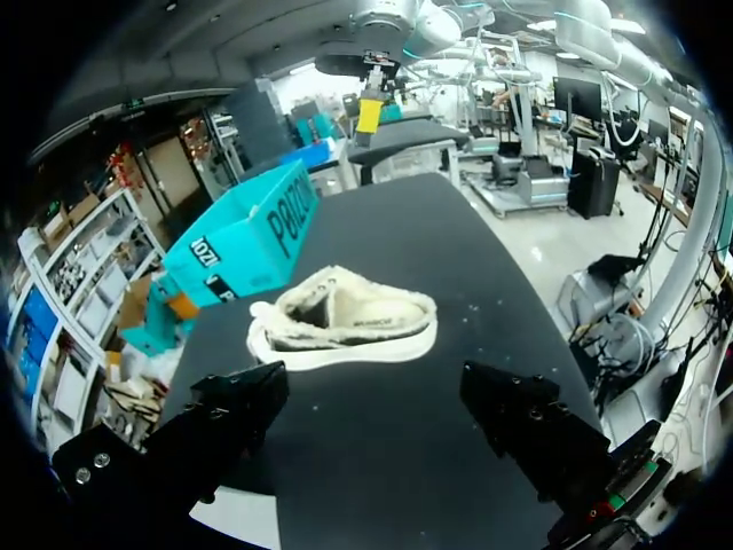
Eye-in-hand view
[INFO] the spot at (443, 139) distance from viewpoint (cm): 113
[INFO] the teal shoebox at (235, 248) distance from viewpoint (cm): 38
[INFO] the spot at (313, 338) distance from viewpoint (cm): 26
